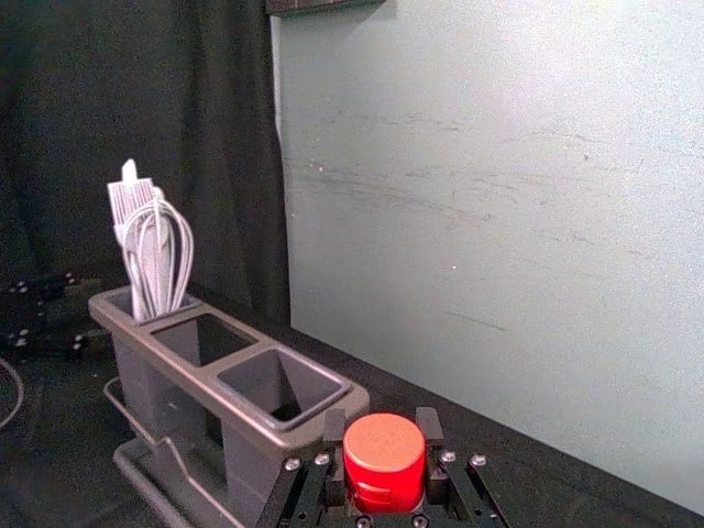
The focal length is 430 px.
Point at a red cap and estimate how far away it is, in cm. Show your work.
Position in the image: (384, 460)
Opposite edges: (343, 463), (426, 463)
Size in the image = 426 - 343 = 83 px
Actual size ~ 2.5 cm
Distance from the camera = focal length * actual size / size in the image = 430 * 2.5 / 83 = 13.0 cm
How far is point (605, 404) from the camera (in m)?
0.668
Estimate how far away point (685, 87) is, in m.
0.504
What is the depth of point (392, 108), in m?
0.758
